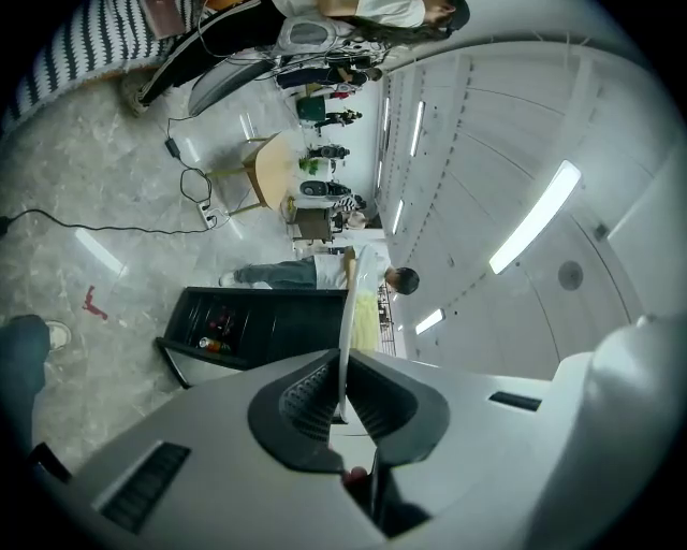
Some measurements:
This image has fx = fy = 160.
The spot at pixel 409,357 vs the spot at pixel 296,322: is the first one farther from the camera?

yep

The spot at pixel 410,250 vs the spot at pixel 284,167: is the first one farther from the camera?

yep

The spot at pixel 455,293 vs the spot at pixel 425,213: is the first one farther from the camera?

nope

distance from camera to the spot at pixel 423,342 in metres?

About 3.37 metres.

distance from the spot at pixel 284,167 to the spot at pixel 296,322 in metres?

About 1.41 metres, straight-line.

